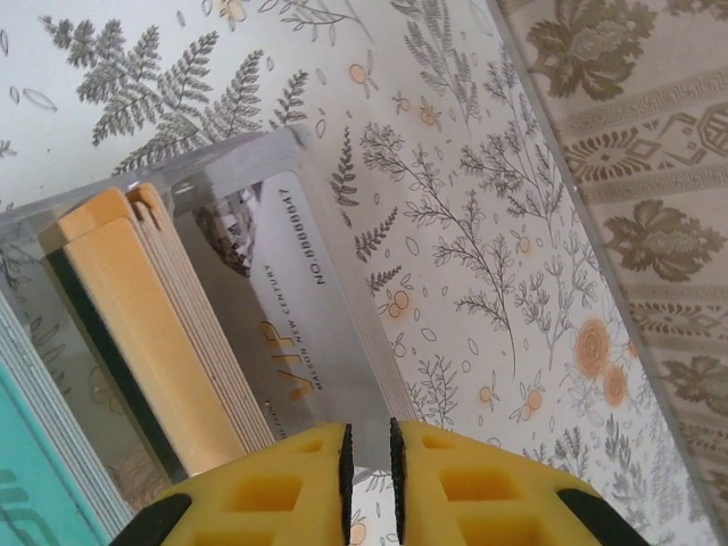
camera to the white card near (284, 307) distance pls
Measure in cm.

11.9 cm.

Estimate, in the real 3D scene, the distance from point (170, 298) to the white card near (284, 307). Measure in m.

approx 0.030 m

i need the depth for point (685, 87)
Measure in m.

Approximately 0.235 m.

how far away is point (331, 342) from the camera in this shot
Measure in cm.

11.5 cm, roughly.

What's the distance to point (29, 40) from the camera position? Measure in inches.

About 5.4 in from the camera.

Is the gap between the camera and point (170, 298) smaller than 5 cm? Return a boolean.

false

